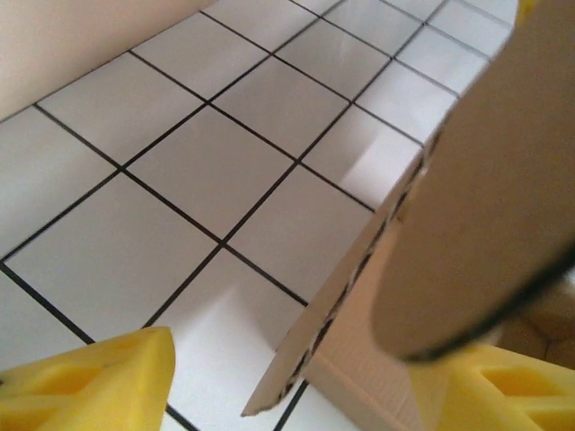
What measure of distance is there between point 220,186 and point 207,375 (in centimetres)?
13.8

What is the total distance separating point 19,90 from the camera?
27.3 centimetres

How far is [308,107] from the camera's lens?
34.0 cm

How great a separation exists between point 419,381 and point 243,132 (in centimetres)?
25.9

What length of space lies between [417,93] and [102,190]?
321 millimetres

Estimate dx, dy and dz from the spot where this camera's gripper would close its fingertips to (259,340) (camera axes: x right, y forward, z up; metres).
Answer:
(-0.019, 0.134, -0.045)

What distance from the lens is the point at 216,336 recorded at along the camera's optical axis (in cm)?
22.5

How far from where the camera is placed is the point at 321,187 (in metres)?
0.297

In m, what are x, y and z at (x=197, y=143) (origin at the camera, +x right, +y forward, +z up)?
(-0.074, 0.297, 0.062)

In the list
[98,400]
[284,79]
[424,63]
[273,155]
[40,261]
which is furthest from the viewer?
[424,63]

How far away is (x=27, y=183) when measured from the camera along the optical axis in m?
0.254

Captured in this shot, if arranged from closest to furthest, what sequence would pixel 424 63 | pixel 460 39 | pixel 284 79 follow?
1. pixel 284 79
2. pixel 424 63
3. pixel 460 39

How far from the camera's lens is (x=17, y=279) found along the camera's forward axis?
221 millimetres

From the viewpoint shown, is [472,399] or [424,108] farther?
[424,108]

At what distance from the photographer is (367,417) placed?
21.6 centimetres

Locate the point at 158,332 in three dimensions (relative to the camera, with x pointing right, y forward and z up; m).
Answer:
(-0.031, 0.087, -0.028)

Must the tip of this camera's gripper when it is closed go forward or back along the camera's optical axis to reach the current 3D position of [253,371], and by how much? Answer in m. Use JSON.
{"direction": "forward", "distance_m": 0.125}

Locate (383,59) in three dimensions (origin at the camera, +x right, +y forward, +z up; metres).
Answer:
(0.110, 0.399, 0.178)

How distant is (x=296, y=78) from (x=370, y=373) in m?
0.277

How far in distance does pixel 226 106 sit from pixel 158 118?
0.061 metres

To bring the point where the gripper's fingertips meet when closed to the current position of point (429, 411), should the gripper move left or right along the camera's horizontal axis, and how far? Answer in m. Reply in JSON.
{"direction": "right", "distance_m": 0.034}

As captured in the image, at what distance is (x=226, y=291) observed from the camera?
0.241 m

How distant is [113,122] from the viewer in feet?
0.961

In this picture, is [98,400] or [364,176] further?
[364,176]

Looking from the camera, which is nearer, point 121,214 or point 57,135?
point 121,214

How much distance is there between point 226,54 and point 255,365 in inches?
11.61

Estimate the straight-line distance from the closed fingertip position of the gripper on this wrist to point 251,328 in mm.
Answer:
144
